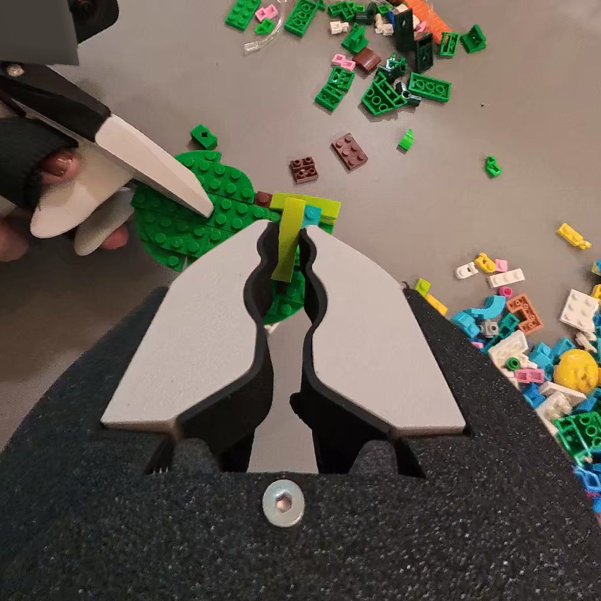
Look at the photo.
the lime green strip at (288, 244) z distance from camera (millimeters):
139
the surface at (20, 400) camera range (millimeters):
205
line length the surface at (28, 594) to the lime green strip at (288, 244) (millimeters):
113
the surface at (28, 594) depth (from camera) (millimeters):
45
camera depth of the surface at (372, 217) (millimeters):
246
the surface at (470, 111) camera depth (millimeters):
267
